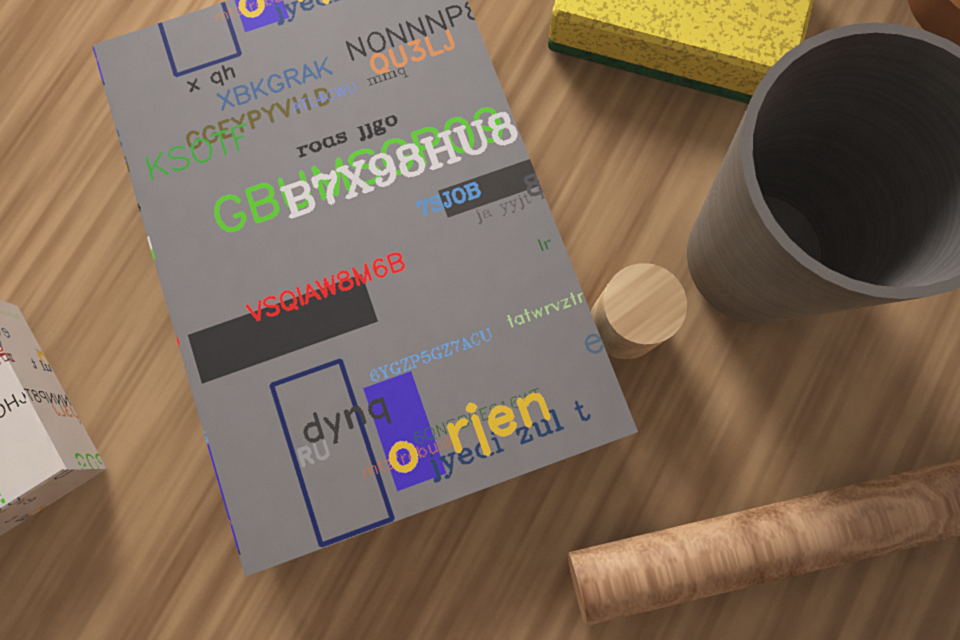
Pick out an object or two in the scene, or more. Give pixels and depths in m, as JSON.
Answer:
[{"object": "book", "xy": [353, 263], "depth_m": 0.263}, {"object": "cylinder", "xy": [639, 310], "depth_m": 0.252}]

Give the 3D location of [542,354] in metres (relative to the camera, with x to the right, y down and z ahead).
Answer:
(0.021, 0.012, 0.256)

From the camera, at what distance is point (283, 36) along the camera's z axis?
0.916ft

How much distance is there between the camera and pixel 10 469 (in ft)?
0.834

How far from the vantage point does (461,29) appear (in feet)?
0.915

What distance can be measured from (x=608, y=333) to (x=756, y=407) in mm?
70

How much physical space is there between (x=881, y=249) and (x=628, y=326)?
3.50 inches

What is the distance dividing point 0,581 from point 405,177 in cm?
21.0

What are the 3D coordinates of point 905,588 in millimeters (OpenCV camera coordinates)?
(154, 97, 271)

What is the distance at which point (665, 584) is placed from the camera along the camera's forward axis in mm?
248

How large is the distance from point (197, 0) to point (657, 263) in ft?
0.729

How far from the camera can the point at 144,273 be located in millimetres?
296

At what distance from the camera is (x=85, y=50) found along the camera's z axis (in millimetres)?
314

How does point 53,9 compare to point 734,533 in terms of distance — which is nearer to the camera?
point 734,533

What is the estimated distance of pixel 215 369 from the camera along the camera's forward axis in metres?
0.257

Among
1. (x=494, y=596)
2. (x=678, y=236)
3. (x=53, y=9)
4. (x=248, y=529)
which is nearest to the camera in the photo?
(x=248, y=529)

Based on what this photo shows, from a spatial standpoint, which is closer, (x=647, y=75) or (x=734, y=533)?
(x=734, y=533)

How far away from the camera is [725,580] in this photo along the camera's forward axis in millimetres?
250
